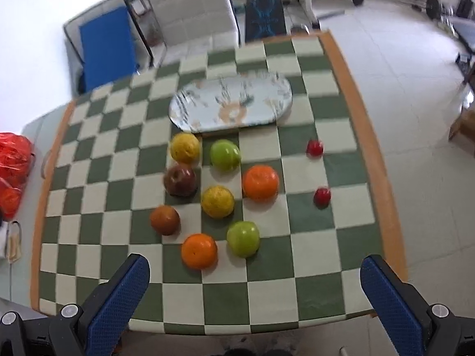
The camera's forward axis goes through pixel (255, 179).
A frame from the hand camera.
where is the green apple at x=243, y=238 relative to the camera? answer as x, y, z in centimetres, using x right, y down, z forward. (-1.6, 8.7, 39.0)
